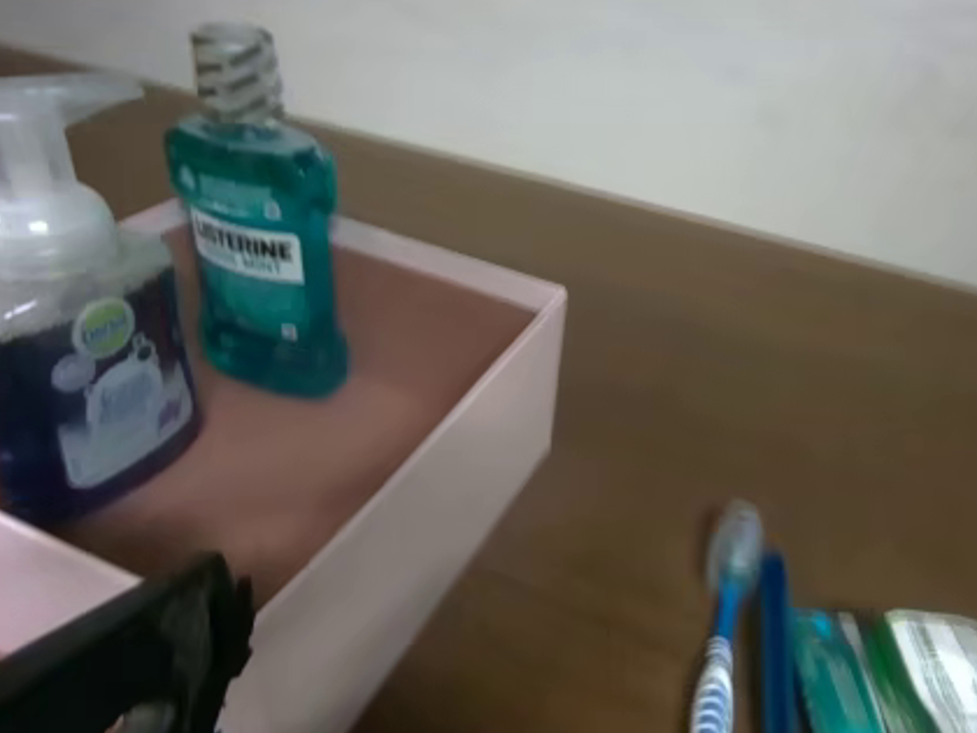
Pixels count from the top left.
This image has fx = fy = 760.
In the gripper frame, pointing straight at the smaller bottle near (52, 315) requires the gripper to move down.
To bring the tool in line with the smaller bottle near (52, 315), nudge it left.
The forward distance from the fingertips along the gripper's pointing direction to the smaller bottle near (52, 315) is 0.17 m.
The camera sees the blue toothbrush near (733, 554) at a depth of 0.31 m.
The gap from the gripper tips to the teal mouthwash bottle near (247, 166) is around 0.28 m.
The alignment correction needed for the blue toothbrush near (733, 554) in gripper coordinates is 0.05 m right and 0.15 m down.
